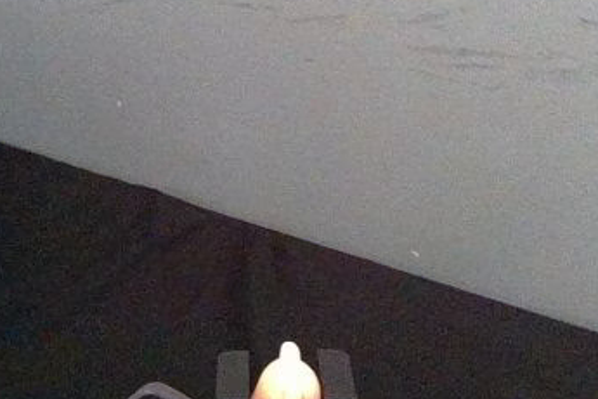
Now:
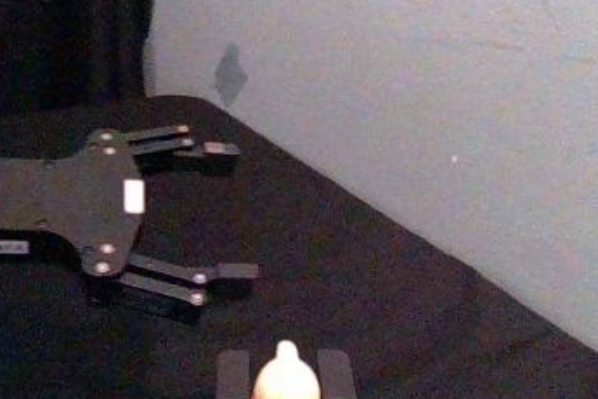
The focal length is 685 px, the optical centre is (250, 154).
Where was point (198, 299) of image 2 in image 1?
out of view
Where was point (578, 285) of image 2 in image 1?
[226, 176]
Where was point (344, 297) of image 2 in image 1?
[47, 239]
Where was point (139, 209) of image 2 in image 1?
out of view
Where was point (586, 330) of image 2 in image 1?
[241, 208]
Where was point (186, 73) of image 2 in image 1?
out of view
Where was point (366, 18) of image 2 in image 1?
[23, 3]
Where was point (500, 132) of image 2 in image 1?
[143, 72]
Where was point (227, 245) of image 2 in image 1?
out of view
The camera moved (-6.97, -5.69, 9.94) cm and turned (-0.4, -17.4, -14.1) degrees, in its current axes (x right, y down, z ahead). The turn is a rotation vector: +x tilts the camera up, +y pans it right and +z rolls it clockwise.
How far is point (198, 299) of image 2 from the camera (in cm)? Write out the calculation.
In image 1: out of view, so can't triangulate
Depth by eye: about 28.8 cm
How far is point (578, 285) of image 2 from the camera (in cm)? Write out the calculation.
In image 1: (226, 176)
Lens distortion: small
Corrected for the turn = (226, 176) rotated by (0.4, 17.4, 14.1) degrees = (432, 191)
Parallax in x = 432 - 578 = -146 px
Pixels from centre = 432 - 250 = 182 px
Depth = (focal length * move right - pixels from centre * move ahead) / parallax = (685 * (-6.97) - 182 * 9.94) / (-146) = (-4774.45 - 1809.08) / (-146) = -6583.53 / (-146) = 45.1 cm
